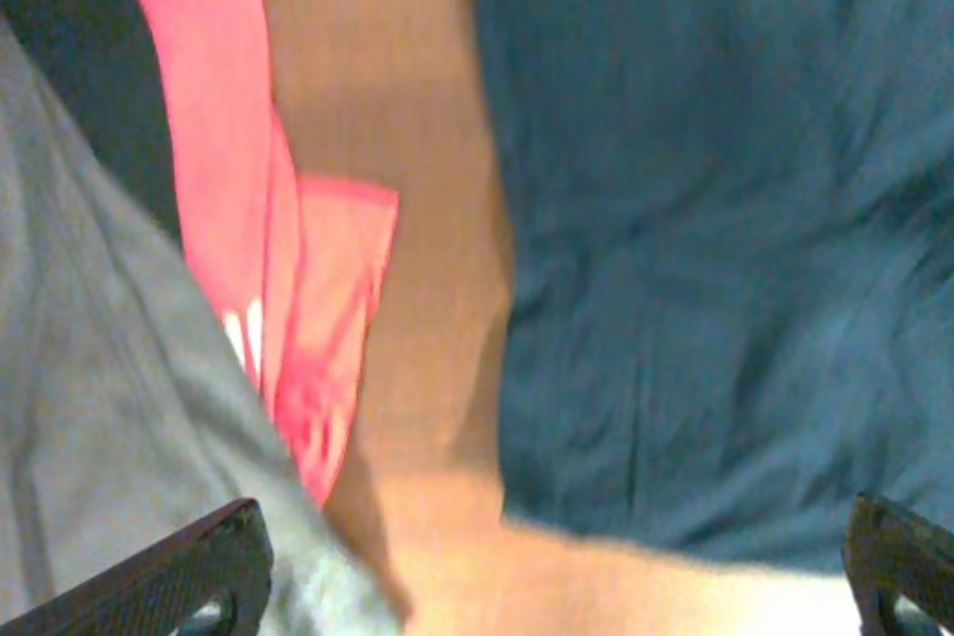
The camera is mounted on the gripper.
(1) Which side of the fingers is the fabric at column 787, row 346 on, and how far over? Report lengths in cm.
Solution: Around 16.3 centimetres right.
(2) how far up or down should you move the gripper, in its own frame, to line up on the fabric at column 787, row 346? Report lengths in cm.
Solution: It's 13.6 centimetres down.
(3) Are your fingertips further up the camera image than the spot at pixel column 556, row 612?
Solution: Yes.
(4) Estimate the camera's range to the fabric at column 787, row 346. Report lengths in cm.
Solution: Its depth is about 43.1 centimetres.
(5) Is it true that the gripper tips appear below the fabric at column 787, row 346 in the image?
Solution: Yes.
